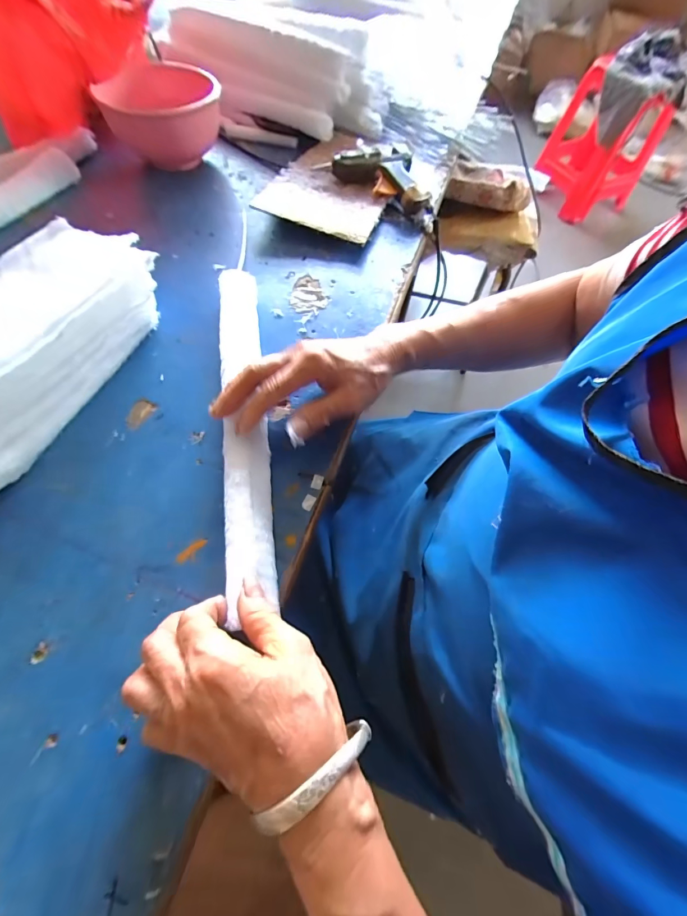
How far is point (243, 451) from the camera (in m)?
0.29
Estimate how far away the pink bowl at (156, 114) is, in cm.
49.2
